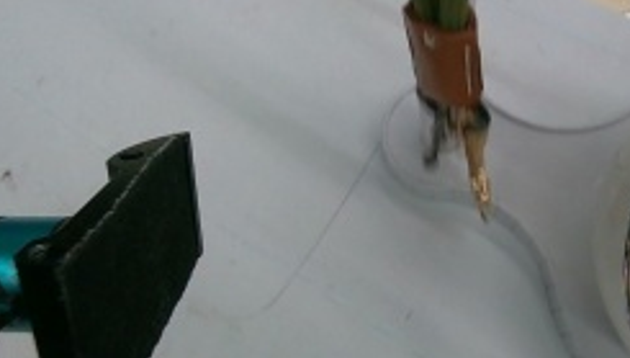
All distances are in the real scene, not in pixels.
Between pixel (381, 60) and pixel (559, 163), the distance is 10.6cm.
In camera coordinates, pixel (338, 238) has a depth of 27.0cm.
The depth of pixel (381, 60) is 29.6cm.
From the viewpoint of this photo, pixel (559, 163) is 24.8cm away.
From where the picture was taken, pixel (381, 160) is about 27.8cm away.
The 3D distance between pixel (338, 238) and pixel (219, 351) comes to 7.4cm.
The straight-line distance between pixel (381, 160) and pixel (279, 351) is 10.1cm.
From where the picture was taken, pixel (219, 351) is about 26.5cm away.
